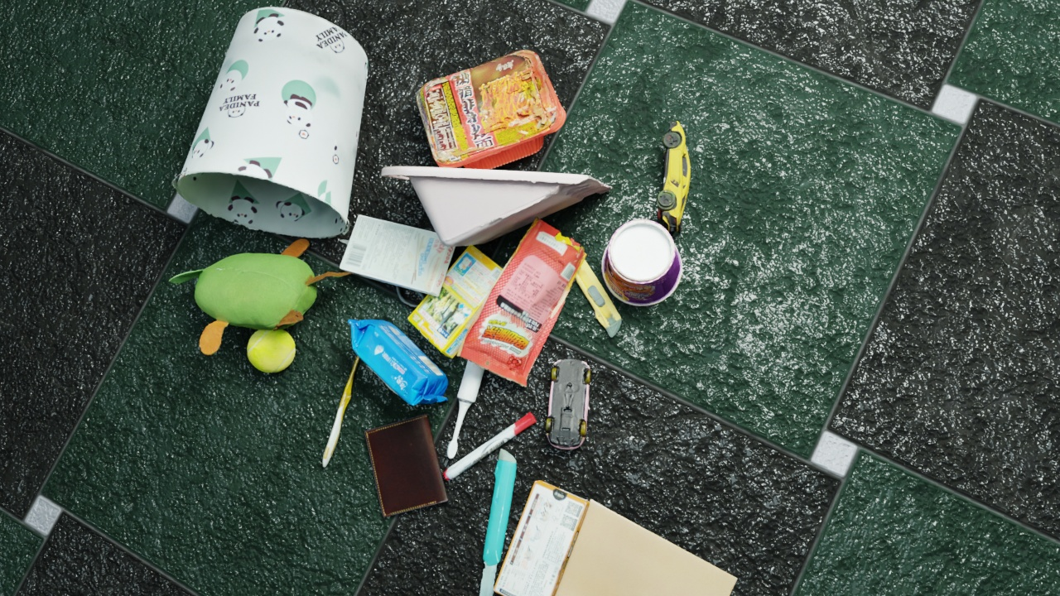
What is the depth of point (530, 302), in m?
0.970
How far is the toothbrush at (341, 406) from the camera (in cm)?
106.9
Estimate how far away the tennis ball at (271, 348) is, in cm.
107.1
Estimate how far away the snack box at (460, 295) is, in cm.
104.6
